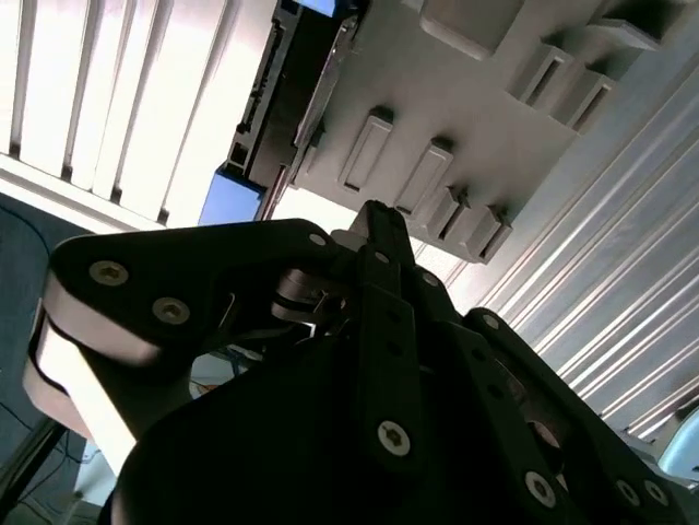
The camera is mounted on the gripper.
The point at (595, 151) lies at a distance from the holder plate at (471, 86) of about 106 millimetres.
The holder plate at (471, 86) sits 284 millimetres from the camera.
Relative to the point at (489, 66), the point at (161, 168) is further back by 57 millimetres.
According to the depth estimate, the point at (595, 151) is 308 millimetres from the camera.
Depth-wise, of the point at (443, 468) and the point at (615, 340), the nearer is the point at (443, 468).
